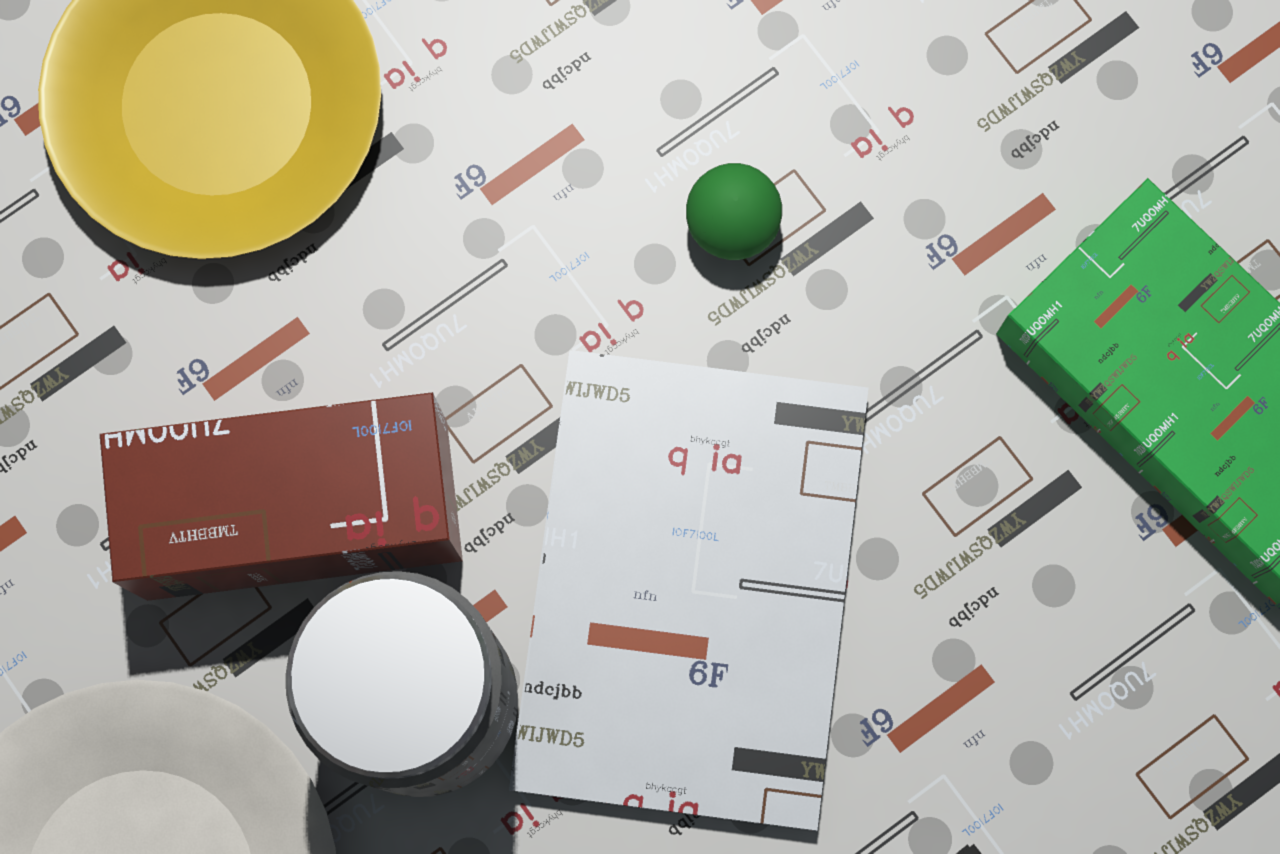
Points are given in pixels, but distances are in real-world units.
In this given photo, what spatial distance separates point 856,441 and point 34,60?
41.2 centimetres

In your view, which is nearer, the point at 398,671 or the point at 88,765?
the point at 398,671

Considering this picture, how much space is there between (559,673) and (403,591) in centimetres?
14.2

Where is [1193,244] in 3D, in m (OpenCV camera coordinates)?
(0.239, -0.079, 1.057)

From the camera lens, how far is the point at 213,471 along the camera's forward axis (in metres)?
1.009

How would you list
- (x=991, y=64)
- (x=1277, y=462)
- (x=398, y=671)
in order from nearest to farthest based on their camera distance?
(x=398, y=671) → (x=1277, y=462) → (x=991, y=64)

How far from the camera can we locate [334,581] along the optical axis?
1.073 meters

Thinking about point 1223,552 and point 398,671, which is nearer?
point 398,671

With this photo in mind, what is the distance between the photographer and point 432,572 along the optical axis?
1073 millimetres

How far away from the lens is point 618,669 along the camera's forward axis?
1.053m

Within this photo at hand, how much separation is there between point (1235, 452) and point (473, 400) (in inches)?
13.05

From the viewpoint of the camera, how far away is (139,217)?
3.564 feet

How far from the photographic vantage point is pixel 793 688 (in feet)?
3.450

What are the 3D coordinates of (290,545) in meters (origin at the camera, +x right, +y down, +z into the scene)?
(-0.143, 0.049, 1.003)

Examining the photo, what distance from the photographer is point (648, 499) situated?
1.066 meters

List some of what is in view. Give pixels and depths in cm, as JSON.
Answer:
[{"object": "jar", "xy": [401, 685], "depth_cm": 92.4}, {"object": "plate", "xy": [208, 116], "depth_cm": 110.7}]

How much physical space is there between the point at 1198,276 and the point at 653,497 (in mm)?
254

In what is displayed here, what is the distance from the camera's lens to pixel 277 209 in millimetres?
1089
